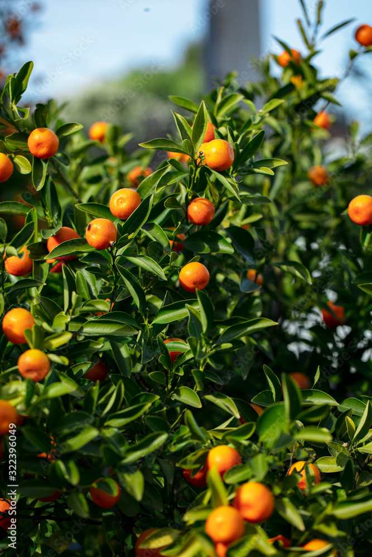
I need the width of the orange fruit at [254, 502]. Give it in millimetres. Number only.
37
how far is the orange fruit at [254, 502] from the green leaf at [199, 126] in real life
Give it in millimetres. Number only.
417
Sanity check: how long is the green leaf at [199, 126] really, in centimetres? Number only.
5.9
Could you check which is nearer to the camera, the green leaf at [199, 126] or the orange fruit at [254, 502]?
orange fruit
